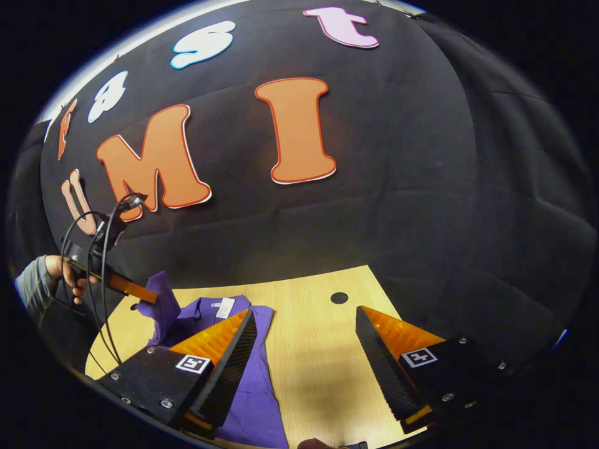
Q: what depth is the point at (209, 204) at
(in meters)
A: 0.480
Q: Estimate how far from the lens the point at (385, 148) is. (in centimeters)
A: 45.3
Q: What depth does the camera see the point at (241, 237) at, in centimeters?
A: 55.7
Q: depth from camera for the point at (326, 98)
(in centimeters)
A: 36.9
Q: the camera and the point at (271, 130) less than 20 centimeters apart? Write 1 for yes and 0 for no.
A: 0
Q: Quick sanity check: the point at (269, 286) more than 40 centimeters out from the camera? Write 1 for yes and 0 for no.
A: 1
